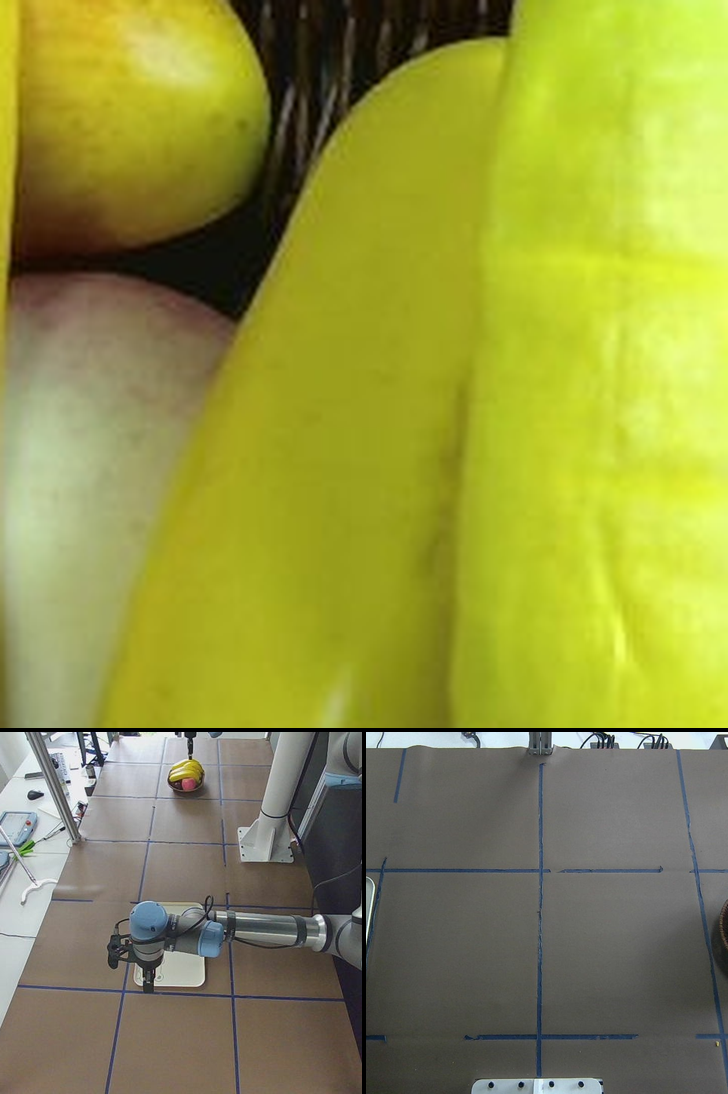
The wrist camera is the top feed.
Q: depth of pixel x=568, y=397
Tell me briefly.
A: The estimated depth of pixel x=568, y=397 from the camera is 16.6 cm.
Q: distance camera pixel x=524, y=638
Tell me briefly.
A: The depth of pixel x=524, y=638 is 16.1 cm.
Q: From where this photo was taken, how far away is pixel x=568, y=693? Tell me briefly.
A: In this image, the depth of pixel x=568, y=693 is roughly 15.8 cm.
